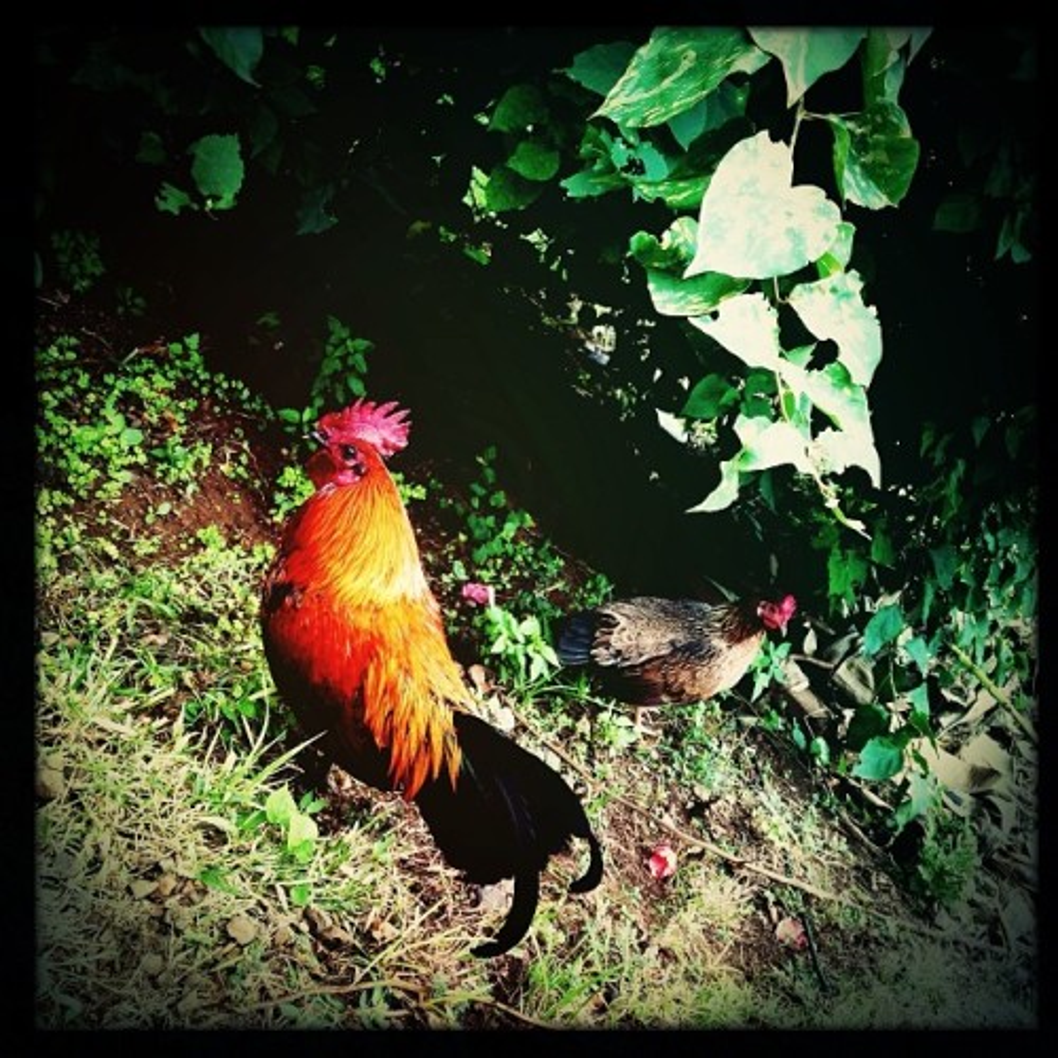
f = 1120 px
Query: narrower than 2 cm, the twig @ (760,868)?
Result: yes
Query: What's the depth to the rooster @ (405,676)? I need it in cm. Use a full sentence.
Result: Measured from the camera, the rooster @ (405,676) is 106.7 cm away.
